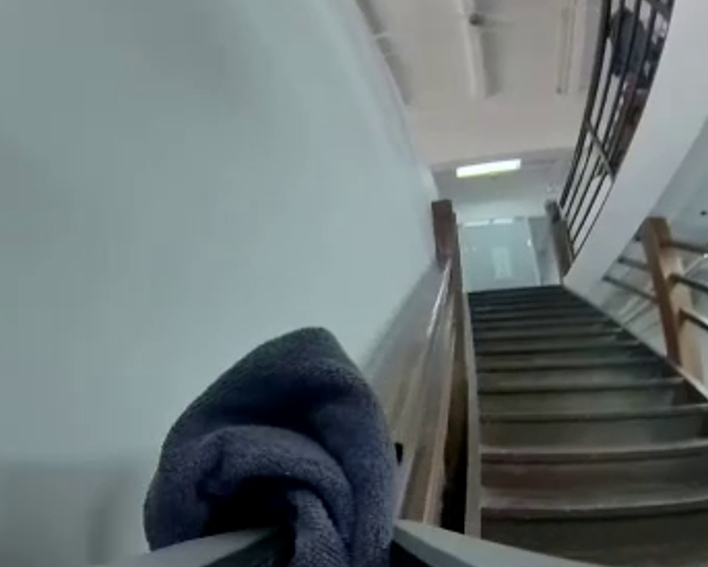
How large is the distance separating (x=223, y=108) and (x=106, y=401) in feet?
0.750

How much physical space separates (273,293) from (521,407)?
4.946ft

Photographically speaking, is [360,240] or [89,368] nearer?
[89,368]

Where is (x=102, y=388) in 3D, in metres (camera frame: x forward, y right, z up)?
(0.112, -0.114, -0.041)

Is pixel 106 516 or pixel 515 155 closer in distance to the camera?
pixel 106 516

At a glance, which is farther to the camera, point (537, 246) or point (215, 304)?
point (537, 246)

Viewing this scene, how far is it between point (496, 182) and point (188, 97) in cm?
650.6

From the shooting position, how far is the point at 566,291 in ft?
9.906

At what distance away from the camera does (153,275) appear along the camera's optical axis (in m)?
0.155

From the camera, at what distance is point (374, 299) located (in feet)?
1.723

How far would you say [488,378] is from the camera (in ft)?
5.500

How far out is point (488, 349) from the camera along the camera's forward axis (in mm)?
2065

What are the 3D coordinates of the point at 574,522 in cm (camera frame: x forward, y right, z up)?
(63.2, 68.0, -66.2)

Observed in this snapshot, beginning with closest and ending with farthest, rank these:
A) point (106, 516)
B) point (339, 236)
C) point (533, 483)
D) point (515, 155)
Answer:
point (106, 516) → point (339, 236) → point (533, 483) → point (515, 155)

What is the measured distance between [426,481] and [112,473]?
1.293ft

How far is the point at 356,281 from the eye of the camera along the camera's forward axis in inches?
17.83

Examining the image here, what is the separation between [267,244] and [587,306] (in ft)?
10.345

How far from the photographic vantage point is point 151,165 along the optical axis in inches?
6.52

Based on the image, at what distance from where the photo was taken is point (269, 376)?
0.094 metres

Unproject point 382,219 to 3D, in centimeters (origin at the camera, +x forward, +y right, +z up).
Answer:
(68.8, 6.1, 13.8)

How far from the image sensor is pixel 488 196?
5.902m

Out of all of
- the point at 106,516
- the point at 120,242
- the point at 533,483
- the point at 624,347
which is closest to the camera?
the point at 106,516

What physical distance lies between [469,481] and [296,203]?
101.3 cm
